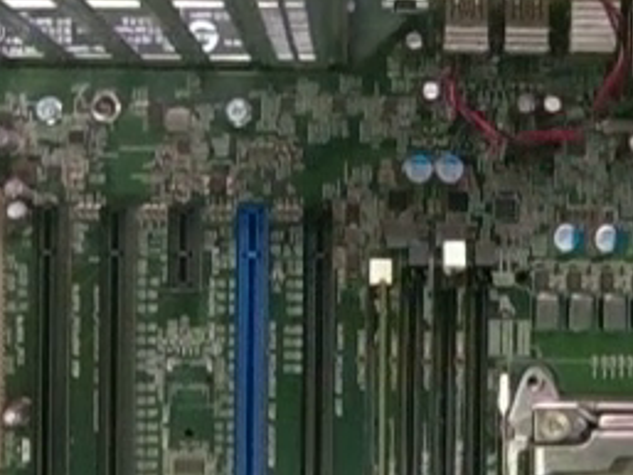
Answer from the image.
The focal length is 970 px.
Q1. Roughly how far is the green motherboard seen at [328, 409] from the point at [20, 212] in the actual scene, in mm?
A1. 110

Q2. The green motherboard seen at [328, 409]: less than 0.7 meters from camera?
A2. yep

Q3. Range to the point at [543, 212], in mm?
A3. 302

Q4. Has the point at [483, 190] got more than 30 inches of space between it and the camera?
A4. nope

